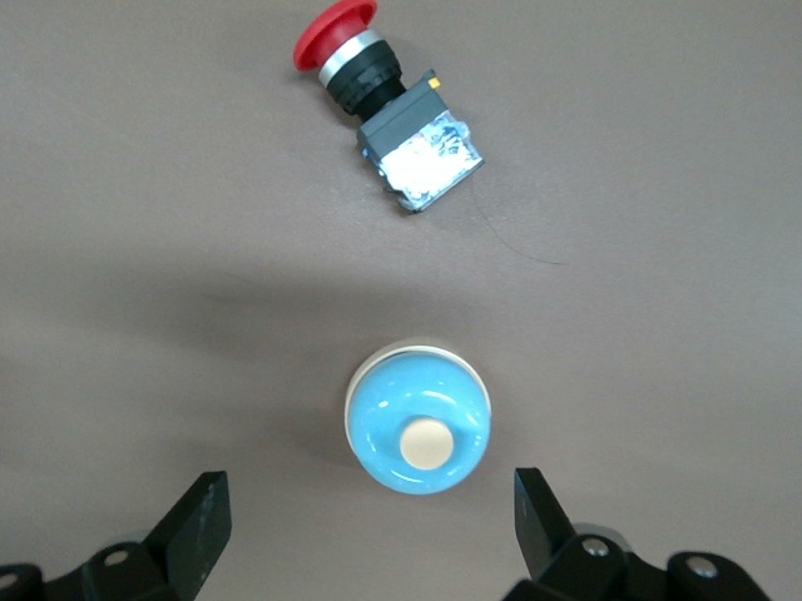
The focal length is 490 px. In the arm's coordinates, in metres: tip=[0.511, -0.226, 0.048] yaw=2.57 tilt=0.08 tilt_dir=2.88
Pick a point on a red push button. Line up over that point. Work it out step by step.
Red push button: pixel (377, 89)
Going straight down, the gripper lands at: (371, 452)
Error right in the picture ≈ 0.004 m
Error up in the picture ≈ 0.137 m
Picture right, in the arm's axes = (cos(yaw), sin(yaw)) = (cos(2.57), sin(2.57)) = (-0.841, 0.541)
Picture up, in the arm's axes = (-sin(yaw), cos(yaw)) = (-0.541, -0.841)
Move = error right × picture right + error up × picture up = 0.004 × (-0.841, 0.541) + 0.137 × (-0.541, -0.841) = (-0.077, -0.113) m
Target = tip + move = (0.511, -0.226) + (-0.077, -0.113) = (0.434, -0.339) m
Distance to move = √((-0.077)² + (-0.113)²) = 0.137 m
Lined up to begin with (within 0.02 m)? 0.137 ≥ 0.02, so no
